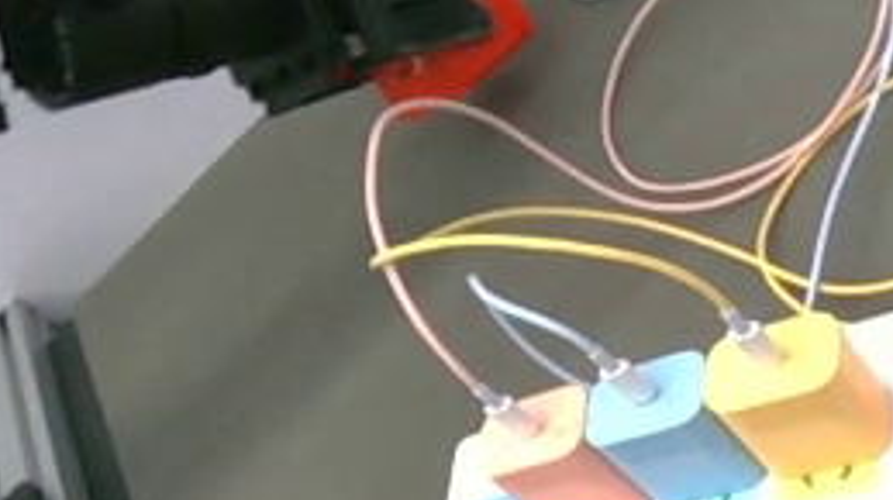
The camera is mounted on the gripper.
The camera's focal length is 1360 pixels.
### Suppose the red plug at pixel (498, 22) and the yellow plug at pixel (805, 408) were aligned directly in front of the lens, one behind the other. Which would hide the other, the red plug at pixel (498, 22) or the yellow plug at pixel (805, 408)? Answer in JSON.
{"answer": "the yellow plug"}

### Numbering them 1 and 2 from the right in this photo, which gets number 1, the yellow plug at pixel (805, 408) or the orange plug at pixel (567, 456)? Answer in JSON.
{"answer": "the yellow plug"}

### After a left-right flip of the picture, where would the blue plug at pixel (667, 443) sit relative to the red plug at pixel (498, 22): left or right? Answer in JSON.
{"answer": "left"}

### If I nudge the yellow plug at pixel (805, 408) away from the red plug at pixel (498, 22), which way does it travel in the photo, left or right? Answer in JSON.
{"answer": "right"}

### Is the blue plug at pixel (667, 443) closer to the image's right edge than to its left edge? Answer in JSON.
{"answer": "yes"}

### Treating the picture as a map oriented with south at the top, which is further south: the red plug at pixel (498, 22) or the yellow plug at pixel (805, 408)? Answer in JSON.
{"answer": "the red plug"}

